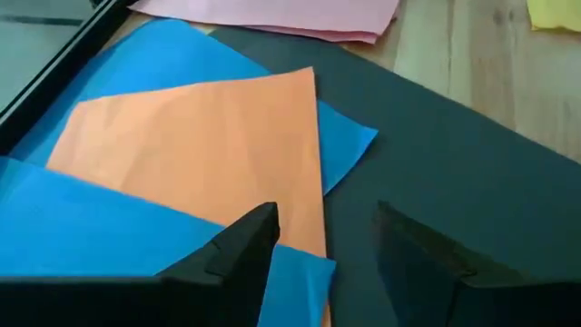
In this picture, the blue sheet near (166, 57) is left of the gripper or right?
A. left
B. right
A. left
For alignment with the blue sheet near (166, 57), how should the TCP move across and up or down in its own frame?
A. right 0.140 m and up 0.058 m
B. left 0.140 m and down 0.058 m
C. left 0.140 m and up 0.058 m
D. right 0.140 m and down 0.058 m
C. left 0.140 m and up 0.058 m
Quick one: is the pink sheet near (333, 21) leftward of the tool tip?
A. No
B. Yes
A. No
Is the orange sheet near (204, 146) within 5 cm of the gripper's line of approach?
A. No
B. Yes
A. No
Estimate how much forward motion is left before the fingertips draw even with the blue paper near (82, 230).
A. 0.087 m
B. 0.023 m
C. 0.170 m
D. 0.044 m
A. 0.087 m
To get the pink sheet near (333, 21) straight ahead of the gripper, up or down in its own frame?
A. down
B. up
B. up
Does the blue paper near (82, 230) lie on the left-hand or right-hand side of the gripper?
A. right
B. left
B. left
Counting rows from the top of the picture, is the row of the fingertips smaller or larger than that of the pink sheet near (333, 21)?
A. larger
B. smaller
A. larger
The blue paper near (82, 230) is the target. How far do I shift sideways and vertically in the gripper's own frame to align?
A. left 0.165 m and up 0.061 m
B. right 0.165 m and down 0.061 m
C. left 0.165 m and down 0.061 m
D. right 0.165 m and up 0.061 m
C. left 0.165 m and down 0.061 m
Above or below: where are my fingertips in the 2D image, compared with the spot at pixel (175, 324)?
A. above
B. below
A. above
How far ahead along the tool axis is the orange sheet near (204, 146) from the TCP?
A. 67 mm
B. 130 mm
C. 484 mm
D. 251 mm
B. 130 mm
